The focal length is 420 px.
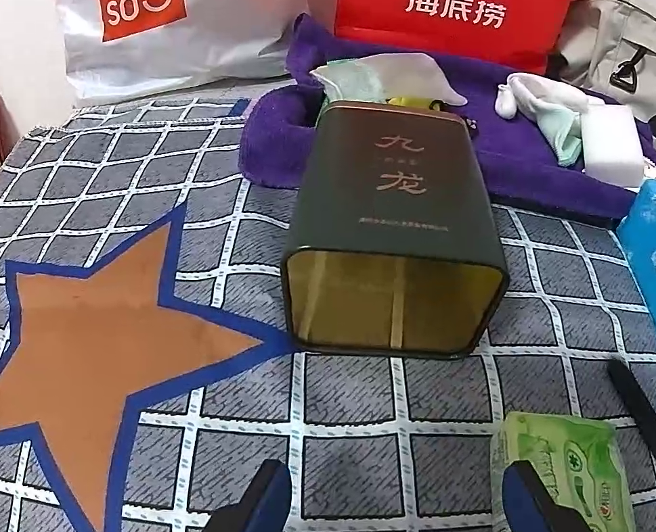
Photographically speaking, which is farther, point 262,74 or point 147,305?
point 262,74

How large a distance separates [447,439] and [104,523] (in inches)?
5.66

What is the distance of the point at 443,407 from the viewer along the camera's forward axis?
0.159 m

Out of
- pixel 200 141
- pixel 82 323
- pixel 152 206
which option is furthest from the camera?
pixel 200 141

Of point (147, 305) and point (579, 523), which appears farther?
point (147, 305)

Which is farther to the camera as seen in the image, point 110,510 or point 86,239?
point 86,239

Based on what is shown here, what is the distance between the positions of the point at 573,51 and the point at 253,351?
0.462 metres

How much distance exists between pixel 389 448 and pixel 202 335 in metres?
0.096

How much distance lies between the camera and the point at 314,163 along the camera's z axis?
173 millimetres

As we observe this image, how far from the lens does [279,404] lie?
160 mm

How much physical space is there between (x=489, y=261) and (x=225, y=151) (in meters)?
0.213

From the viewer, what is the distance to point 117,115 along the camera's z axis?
1.090 feet

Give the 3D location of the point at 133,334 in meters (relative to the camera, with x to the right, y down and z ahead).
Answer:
(-0.094, 0.028, 0.181)

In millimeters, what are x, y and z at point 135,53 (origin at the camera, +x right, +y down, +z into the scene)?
(-181, -204, 320)

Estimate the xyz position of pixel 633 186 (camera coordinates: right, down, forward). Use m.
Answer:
(0.234, -0.078, 0.264)

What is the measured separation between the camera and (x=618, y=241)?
0.822 ft

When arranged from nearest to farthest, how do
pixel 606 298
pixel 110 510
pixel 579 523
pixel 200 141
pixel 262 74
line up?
pixel 579 523 → pixel 110 510 → pixel 606 298 → pixel 200 141 → pixel 262 74

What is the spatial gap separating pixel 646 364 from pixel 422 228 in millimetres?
159

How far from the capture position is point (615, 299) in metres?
0.211

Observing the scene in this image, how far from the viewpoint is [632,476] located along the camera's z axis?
13.3 cm

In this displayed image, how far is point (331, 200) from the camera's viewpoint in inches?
6.00

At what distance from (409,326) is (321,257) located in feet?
0.165

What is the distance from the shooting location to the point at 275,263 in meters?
0.208
